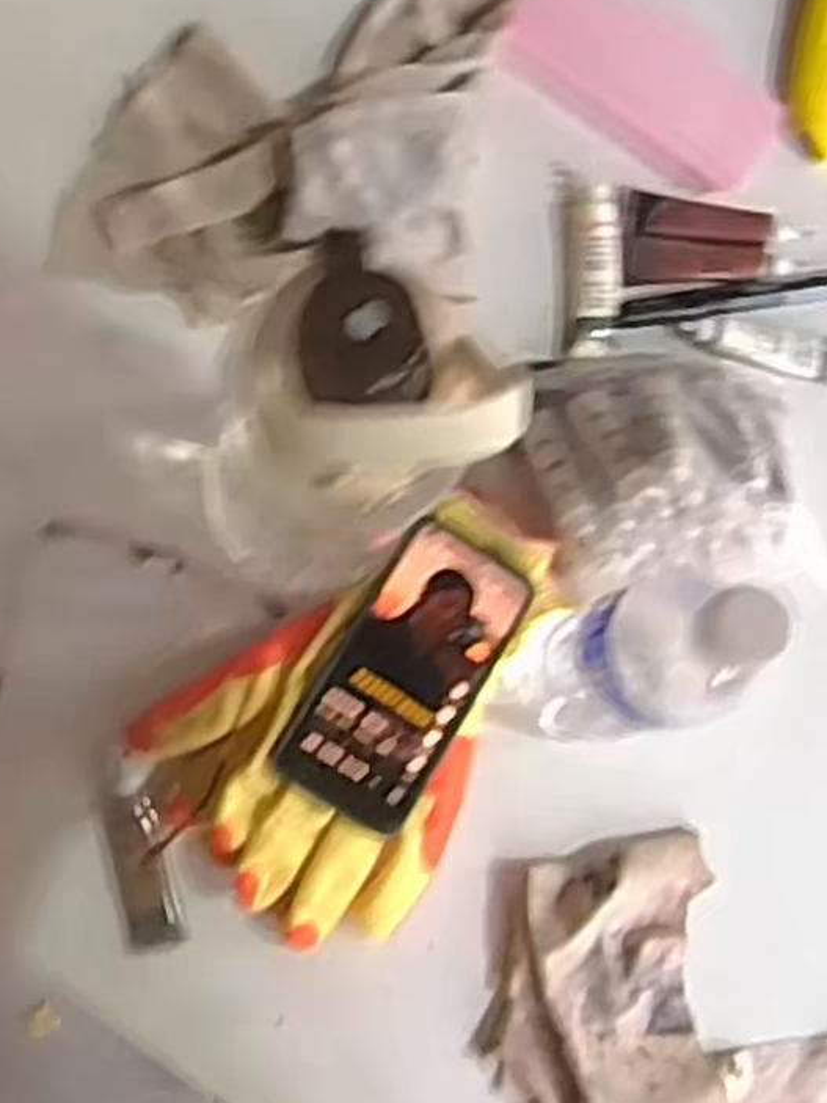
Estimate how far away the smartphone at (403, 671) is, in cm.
62.0
